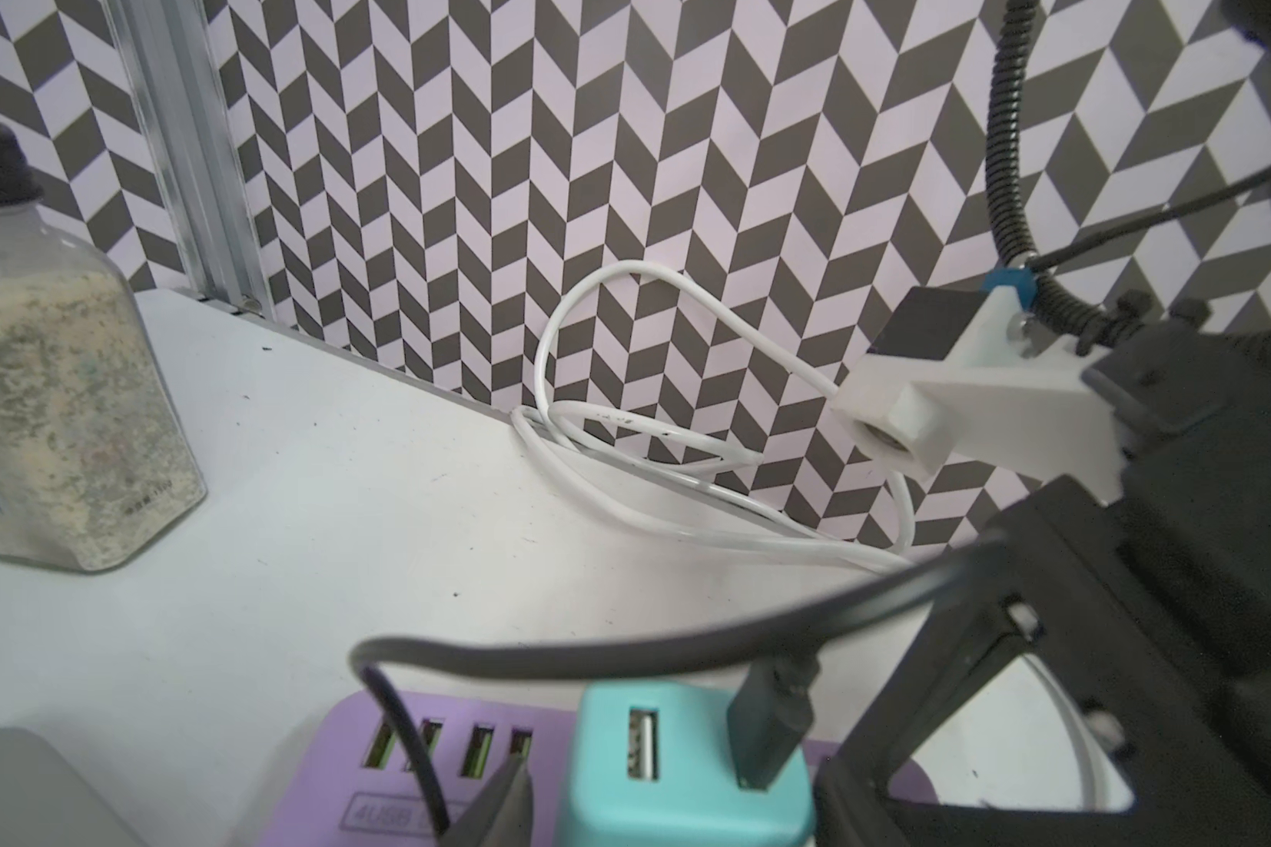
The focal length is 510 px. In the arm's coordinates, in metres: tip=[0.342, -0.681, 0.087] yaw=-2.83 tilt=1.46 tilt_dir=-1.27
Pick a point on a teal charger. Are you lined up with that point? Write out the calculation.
Teal charger: at (680, 802)
Where the gripper would land if lowered straight down: (638, 765)
Error right in the picture ~ 0.005 m
Error up in the picture ~ -0.011 m
Picture right, in the arm's axes = (cos(yaw), sin(yaw)) = (cos(-2.83), sin(-2.83)) = (-0.952, -0.307)
Picture up, in the arm's axes = (-sin(yaw), cos(yaw)) = (0.307, -0.952)
Move = error right * picture right + error up * picture up = 0.005 * (-0.952, -0.307) + (-0.011) * (0.307, -0.952) = (-0.008, 0.009) m
Goal = tip + move = (0.342, -0.681) + (-0.008, 0.009) = (0.334, -0.672) m
Distance to move = sqrt((-0.008)**2 + 0.009**2) = 0.012 m
Lined up (within 0.02 m)? 0.012 < 0.02, so yes
